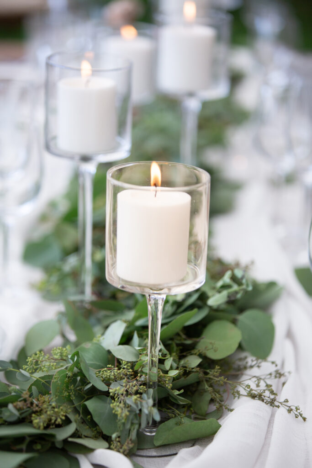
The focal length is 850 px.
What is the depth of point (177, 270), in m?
0.77
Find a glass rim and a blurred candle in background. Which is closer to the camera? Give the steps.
Glass rim: pixel (163, 188), depth ≈ 76.7 cm
Blurred candle in background: pixel (86, 113), depth ≈ 102.0 cm
Comparison: 76.7 < 102.0
Answer: glass rim
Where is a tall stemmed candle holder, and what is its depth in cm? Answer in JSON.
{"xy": [156, 238], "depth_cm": 75.6}
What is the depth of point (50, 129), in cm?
107.4
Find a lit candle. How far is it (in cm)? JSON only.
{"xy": [153, 234], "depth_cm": 75.6}
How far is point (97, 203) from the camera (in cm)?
133.6
